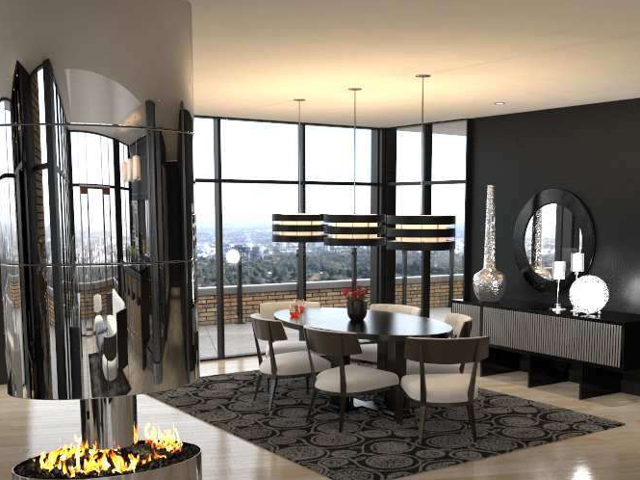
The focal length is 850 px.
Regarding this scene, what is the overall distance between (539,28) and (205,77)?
289 cm

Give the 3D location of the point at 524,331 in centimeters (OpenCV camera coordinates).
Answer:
(200, 88, 815)

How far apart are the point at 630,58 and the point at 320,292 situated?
5495 mm

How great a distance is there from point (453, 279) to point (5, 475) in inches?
228

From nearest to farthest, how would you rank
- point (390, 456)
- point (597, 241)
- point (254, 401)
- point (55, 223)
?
point (55, 223), point (390, 456), point (254, 401), point (597, 241)

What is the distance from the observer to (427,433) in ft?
21.1

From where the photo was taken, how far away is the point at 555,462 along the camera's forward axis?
5.68m

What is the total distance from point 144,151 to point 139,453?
1.40 metres

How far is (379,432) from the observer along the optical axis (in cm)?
645

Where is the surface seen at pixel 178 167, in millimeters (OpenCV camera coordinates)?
(-645, -327, 3974)

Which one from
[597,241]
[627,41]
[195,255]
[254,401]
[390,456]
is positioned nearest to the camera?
[195,255]

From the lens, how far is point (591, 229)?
8189 millimetres

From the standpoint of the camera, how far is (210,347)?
9.74 meters

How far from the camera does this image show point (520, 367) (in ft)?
29.5

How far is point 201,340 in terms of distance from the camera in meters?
9.68

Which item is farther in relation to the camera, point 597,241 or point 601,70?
point 597,241

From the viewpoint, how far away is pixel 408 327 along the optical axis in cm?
690

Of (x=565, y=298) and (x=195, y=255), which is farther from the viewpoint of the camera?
(x=565, y=298)

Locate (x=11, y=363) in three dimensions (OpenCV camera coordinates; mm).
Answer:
(-1374, 553, 3808)

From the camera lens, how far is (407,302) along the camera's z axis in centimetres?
1061

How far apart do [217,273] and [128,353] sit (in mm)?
5975

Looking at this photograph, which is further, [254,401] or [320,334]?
[254,401]

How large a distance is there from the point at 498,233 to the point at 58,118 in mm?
6387
